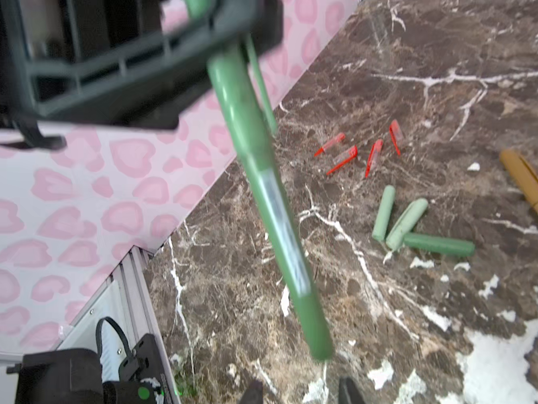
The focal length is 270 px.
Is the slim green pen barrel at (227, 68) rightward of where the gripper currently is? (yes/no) no
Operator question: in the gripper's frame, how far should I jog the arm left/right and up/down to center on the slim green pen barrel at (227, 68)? left: 0.9 inches and up: 3.5 inches
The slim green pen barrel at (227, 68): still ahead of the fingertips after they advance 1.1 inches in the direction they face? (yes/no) yes
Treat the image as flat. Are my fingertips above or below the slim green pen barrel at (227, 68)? below
